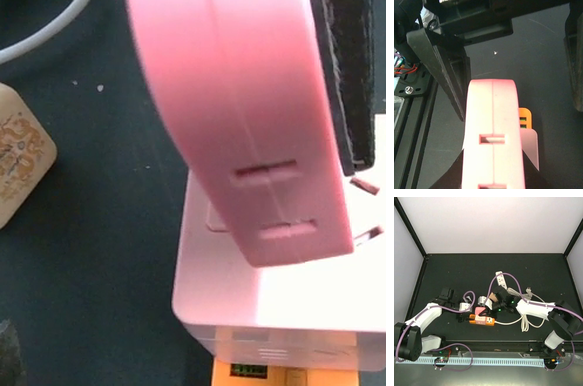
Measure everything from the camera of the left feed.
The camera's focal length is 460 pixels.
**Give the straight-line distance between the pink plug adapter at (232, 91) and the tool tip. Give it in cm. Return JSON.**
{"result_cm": 6.7}

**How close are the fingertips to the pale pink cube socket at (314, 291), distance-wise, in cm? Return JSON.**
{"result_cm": 2.5}

